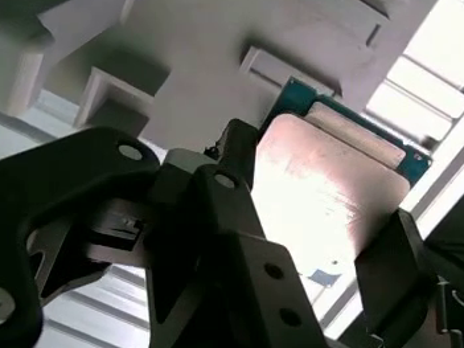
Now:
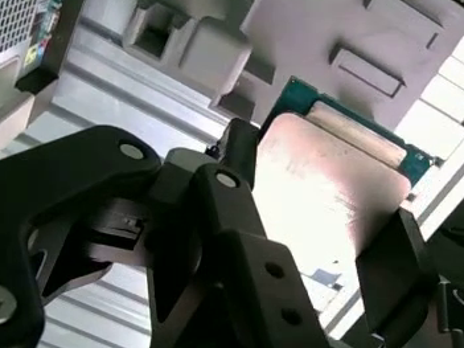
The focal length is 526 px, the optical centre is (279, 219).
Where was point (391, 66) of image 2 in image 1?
[323, 70]
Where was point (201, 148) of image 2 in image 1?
hidden
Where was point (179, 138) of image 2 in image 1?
hidden
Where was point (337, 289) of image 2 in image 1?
hidden
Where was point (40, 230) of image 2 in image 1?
on the gripper
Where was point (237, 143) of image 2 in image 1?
on the gripper
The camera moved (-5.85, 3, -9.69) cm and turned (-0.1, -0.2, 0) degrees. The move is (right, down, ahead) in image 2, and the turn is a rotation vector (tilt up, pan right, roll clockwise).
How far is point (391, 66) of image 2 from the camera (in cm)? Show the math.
Match in image 1: (323, 70)
Lens distortion: small
With the camera's turn undone = (323, 70) rotated by (0.1, 0.2, 0) degrees = (325, 69)
Shift in x = 325 - 391 = -66 px
Pixels from centre = 325 - 279 = 46 px
Depth = (focal length * move right - pixels from centre * move ahead) / shift = (526 * (-5.85) - 46 * (-9.69)) / (-66) = (-3077.1 - (-445.74)) / (-66) = -2631.36 / (-66) = 39.9 cm
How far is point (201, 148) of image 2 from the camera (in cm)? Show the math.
Match in image 1: hidden, so can't triangulate
Depth by eye ~ 44.6 cm
